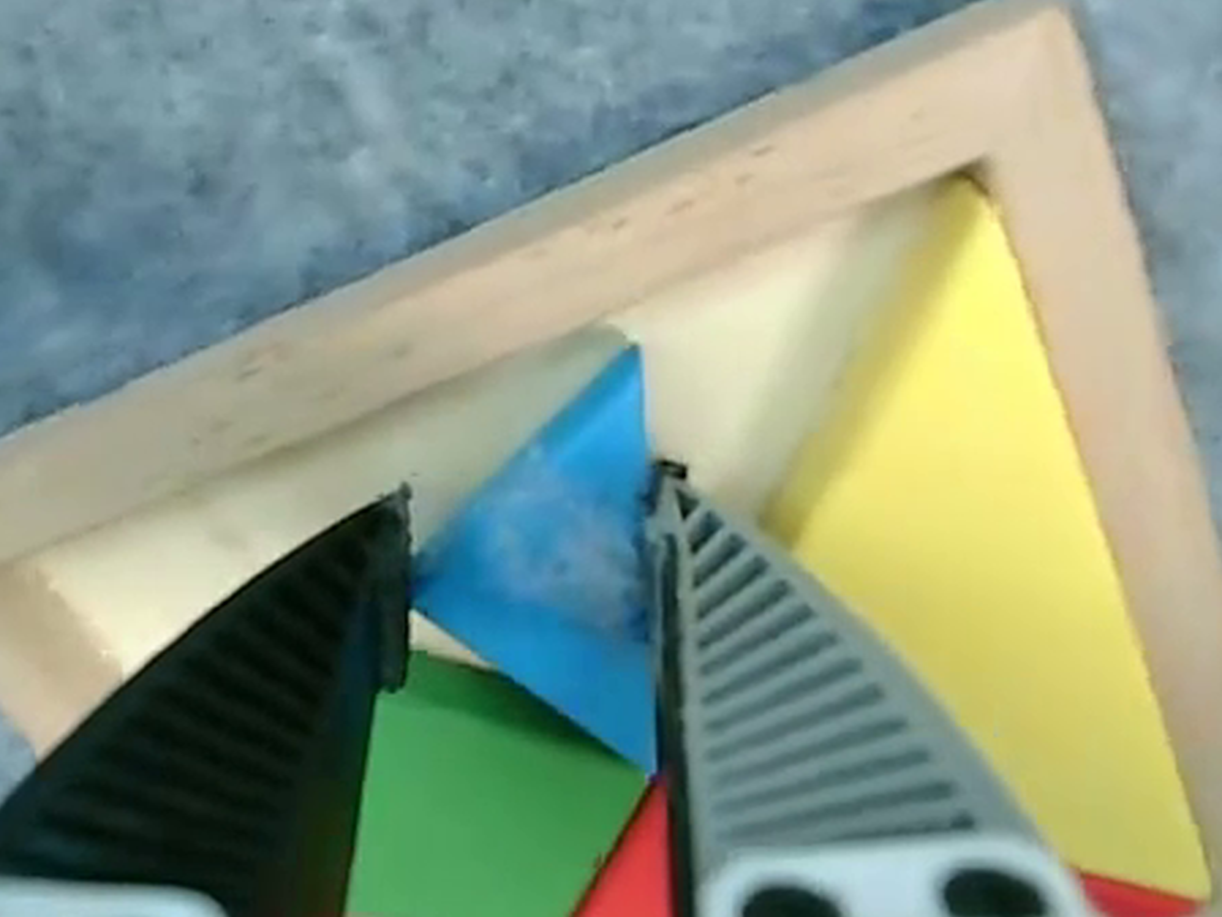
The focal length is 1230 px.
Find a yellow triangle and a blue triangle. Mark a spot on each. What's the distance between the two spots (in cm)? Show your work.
Yellow triangle: at (940, 502), depth ≈ 11.3 cm
Blue triangle: at (529, 575), depth ≈ 11.8 cm
Offset in the image plane ≈ 3.8 cm
Depth offset = 11.8 - 11.3 = 0.5 cm
Straight-line distance = √(offset in the image plane² + depth offset²) = √(3.8² + 0.5²) = 3.8 cm
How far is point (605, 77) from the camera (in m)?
0.106
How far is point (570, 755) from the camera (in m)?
0.130
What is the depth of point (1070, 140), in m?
0.099
